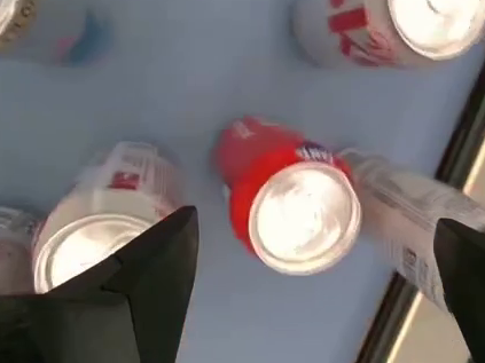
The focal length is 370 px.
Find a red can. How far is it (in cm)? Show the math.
Position in the image: (292, 200)
Endpoints: (229, 207), (350, 177)
Size in pixels = sqrt((350 - 229)^2 + (207 - 177)^2) = 125 px
Actual size ≈ 4.9 cm
Depth = focal length * actual size / size in pixels = 370 * 4.9 / 125 = 14.5 cm
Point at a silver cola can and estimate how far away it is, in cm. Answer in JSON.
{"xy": [399, 15], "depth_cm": 14.9}
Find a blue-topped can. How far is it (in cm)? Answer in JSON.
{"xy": [0, 9], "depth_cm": 10.6}
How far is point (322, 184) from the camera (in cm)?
14.3
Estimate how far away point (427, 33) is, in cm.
15.1
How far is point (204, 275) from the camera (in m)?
0.270
